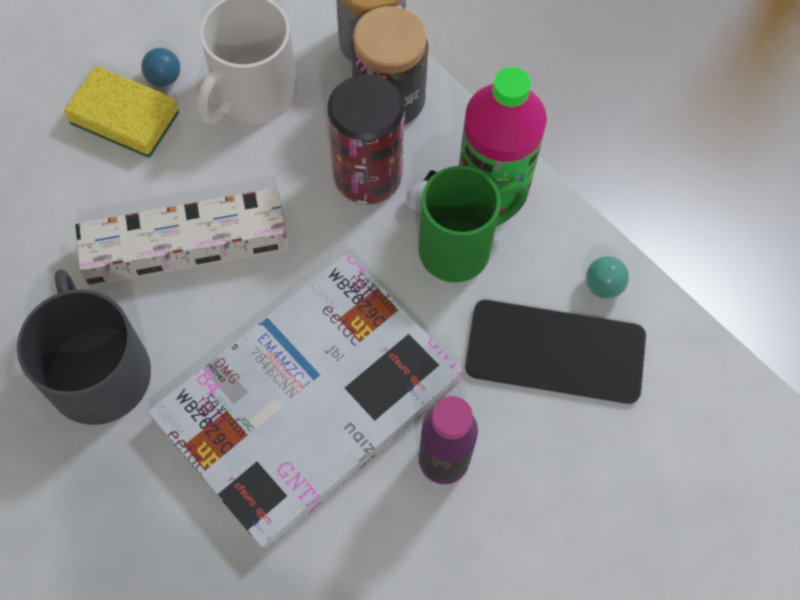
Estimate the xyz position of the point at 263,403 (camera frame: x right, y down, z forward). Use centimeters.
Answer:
(-11.6, 8.8, 91.5)

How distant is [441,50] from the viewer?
2.172 metres

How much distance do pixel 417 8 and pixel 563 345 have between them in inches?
55.54

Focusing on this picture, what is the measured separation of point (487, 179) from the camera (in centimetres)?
92.1

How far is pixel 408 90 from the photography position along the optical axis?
996mm

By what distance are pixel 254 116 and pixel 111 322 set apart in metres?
0.245

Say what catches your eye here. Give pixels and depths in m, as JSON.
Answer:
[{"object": "ball", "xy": [160, 67], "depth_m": 1.037}]

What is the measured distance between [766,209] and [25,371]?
155.5cm

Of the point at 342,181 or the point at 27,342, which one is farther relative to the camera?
the point at 342,181

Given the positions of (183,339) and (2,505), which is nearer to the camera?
(2,505)

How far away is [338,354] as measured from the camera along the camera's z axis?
0.933 meters

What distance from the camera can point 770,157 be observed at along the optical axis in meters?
2.084

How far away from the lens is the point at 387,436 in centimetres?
90.5

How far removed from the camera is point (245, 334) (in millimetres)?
939

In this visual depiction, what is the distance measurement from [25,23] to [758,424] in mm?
808

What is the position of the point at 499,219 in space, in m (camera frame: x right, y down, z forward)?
(0.091, -0.073, 0.985)

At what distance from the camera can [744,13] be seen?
7.275ft

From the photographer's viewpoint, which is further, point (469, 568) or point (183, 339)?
point (183, 339)
